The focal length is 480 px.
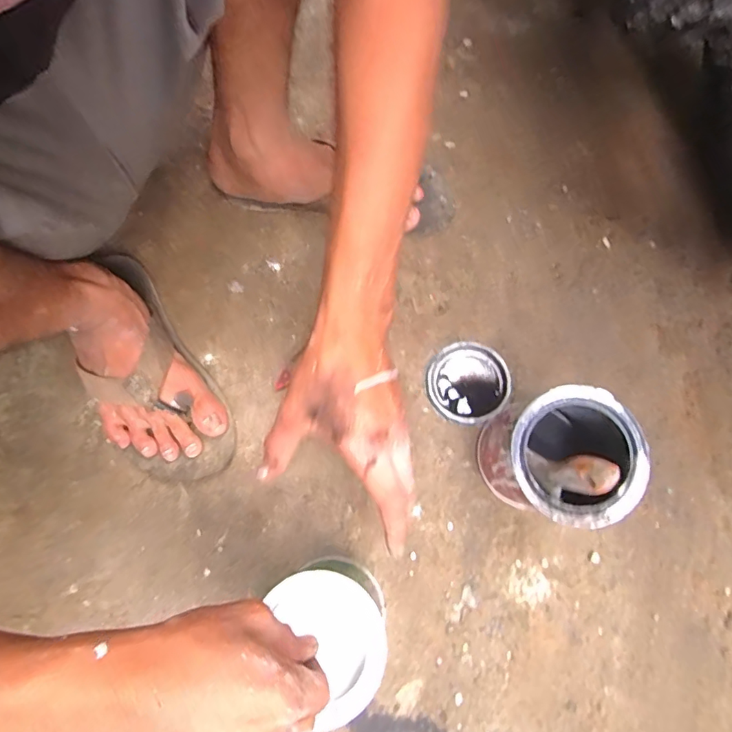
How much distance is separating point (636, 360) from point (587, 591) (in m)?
0.24

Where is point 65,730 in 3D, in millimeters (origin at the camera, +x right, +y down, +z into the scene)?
(-145, 175, 230)

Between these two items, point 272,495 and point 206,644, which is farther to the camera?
point 272,495

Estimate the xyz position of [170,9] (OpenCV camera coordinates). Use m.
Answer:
(-0.138, -0.253, 0.339)

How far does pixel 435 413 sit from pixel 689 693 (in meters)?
0.34

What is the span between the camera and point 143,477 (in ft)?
1.66

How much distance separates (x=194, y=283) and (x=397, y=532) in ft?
1.29

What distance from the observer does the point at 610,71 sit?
2.161ft

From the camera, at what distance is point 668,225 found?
57.2 cm

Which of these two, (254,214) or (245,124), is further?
(254,214)

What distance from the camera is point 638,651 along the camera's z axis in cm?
44.3

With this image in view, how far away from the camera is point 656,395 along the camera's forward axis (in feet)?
1.66

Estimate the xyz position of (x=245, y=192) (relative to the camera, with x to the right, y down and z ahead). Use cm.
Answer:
(-13.8, -19.9, 54.9)

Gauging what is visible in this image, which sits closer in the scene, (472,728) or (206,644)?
(206,644)

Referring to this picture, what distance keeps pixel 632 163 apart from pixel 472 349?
332mm

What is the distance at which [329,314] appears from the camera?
32.7 cm

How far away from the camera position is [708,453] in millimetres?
491

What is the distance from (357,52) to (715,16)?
0.33 metres

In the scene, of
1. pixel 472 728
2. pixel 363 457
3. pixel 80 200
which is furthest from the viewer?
pixel 472 728

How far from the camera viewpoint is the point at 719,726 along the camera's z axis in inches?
16.65

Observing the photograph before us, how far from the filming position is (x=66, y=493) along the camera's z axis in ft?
1.66

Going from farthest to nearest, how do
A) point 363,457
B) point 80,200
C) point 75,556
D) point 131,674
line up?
point 75,556 → point 80,200 → point 363,457 → point 131,674

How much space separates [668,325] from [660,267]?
7.1 centimetres
